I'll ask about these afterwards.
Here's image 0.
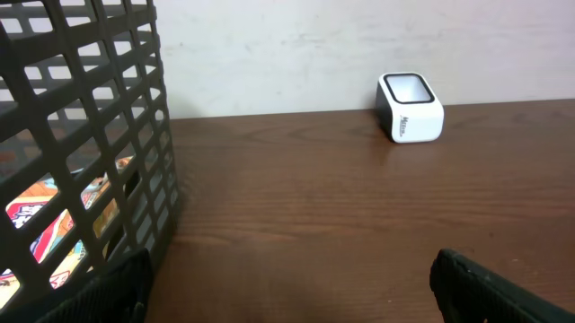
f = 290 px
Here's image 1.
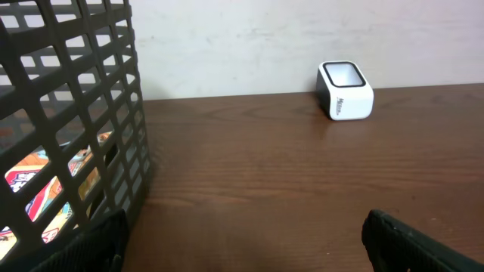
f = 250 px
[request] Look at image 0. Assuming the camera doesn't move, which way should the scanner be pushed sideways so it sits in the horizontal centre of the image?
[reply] left
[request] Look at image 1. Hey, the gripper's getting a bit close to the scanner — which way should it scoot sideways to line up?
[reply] right
